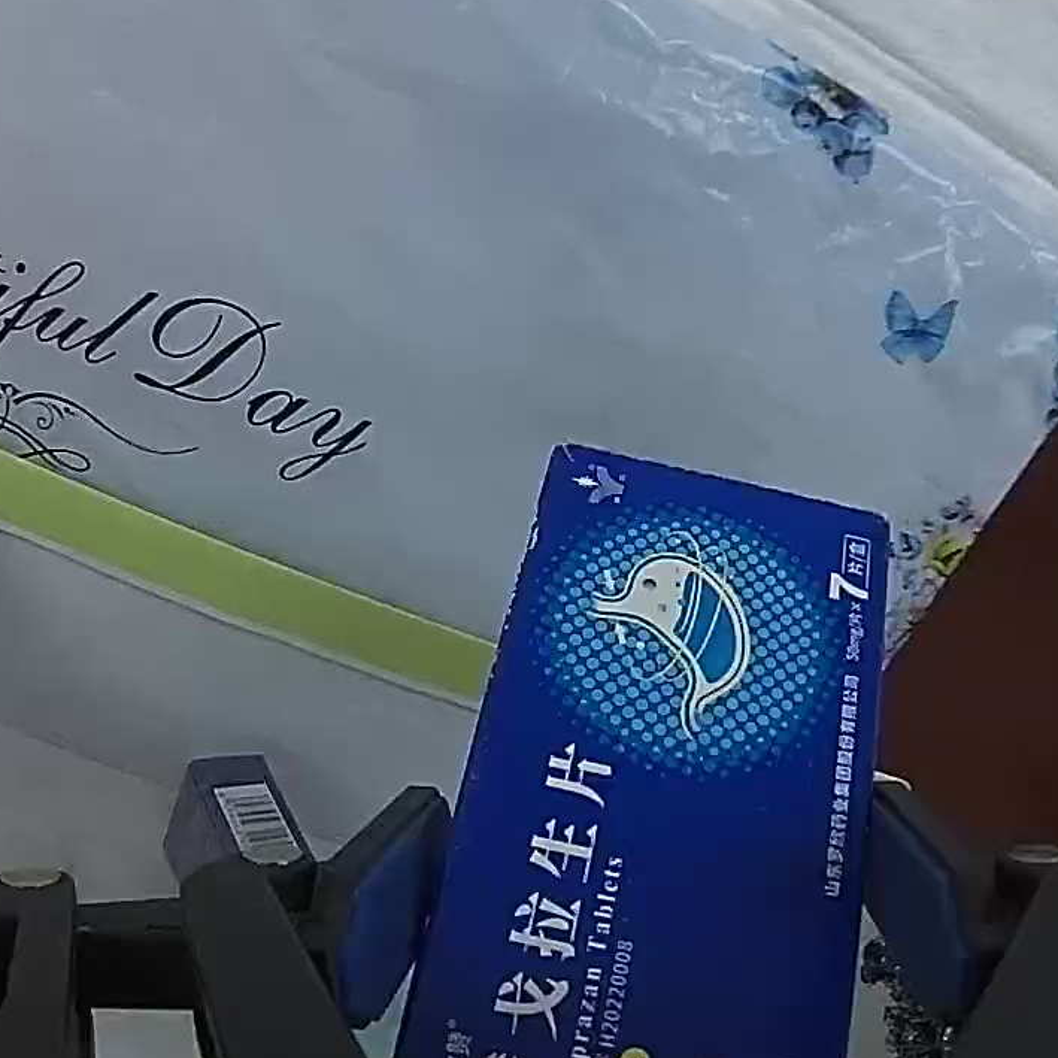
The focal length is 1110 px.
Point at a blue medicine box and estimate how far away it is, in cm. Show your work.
Location: (672, 778)
Edge pixels: (462, 781), (862, 868)
Size in pixels = √((862 - 462)² + (868 - 781)²) = 409 px
Real size ≈ 5.2 cm
Distance from the camera = focal length × real size / size in pixels = 1110 × 5.2 / 409 = 14.1 cm
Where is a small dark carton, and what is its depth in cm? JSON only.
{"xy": [236, 818], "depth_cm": 24.7}
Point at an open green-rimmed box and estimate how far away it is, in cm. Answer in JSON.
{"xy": [191, 539], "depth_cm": 24.4}
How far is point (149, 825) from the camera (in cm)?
27.2
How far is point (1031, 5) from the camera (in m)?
0.237
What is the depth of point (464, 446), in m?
0.252
